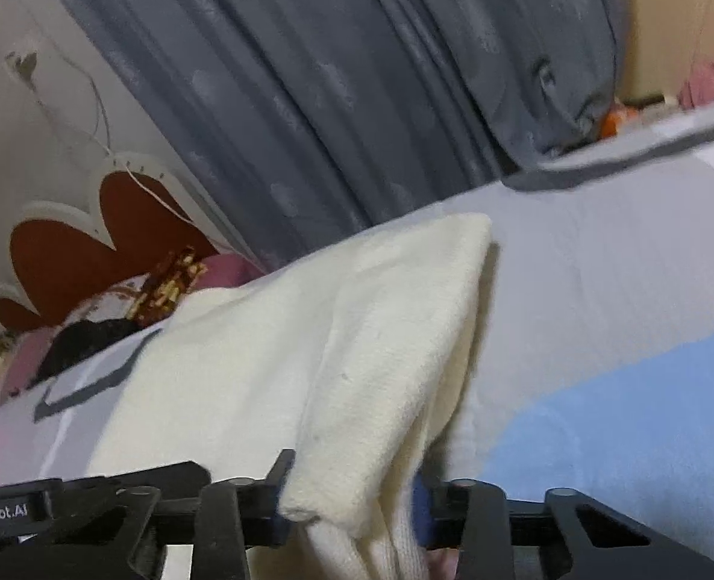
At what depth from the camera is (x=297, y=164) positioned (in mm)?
1142

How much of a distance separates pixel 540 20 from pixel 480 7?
13.5 cm

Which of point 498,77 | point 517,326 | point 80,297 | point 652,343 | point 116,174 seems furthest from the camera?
point 80,297

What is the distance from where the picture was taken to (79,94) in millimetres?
1125

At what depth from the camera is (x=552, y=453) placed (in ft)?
0.446

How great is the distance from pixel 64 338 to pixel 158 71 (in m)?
0.778

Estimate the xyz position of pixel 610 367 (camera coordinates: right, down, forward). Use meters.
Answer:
(0.097, 0.026, 0.148)

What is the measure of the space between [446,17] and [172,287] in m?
1.025

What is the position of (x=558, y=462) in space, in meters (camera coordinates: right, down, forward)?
(0.070, 0.057, 0.132)

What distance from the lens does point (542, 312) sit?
0.613 feet

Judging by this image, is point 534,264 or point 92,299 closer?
point 534,264

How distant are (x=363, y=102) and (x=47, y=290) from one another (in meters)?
1.447

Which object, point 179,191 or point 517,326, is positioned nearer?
point 517,326

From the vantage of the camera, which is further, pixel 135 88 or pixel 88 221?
pixel 88 221

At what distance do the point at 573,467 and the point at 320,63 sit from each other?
1.078m

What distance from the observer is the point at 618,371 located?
144 millimetres

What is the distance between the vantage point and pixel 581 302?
0.179m

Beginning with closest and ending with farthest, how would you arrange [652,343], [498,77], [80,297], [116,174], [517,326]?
[652,343]
[517,326]
[498,77]
[116,174]
[80,297]

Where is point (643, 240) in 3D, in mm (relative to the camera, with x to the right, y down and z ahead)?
(138, -29, 182)

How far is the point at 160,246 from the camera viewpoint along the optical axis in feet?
4.477

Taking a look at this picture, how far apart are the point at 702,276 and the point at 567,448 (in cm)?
10.0

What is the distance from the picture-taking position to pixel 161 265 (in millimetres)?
1291

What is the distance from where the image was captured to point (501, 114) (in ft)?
3.146
